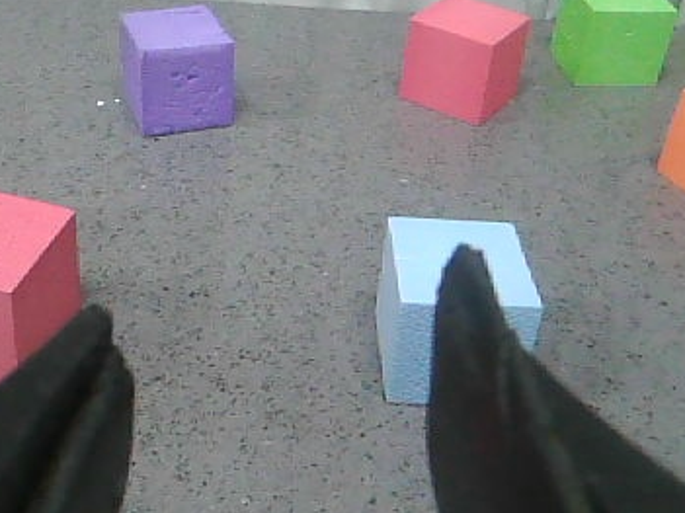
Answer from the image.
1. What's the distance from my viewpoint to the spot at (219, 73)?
58.3 cm
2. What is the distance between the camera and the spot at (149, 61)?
55.9 cm
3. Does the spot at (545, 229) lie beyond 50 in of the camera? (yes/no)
No
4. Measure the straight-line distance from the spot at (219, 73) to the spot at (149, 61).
4.6 cm
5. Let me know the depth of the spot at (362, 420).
42.4 cm
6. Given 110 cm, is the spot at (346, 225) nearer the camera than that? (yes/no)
Yes
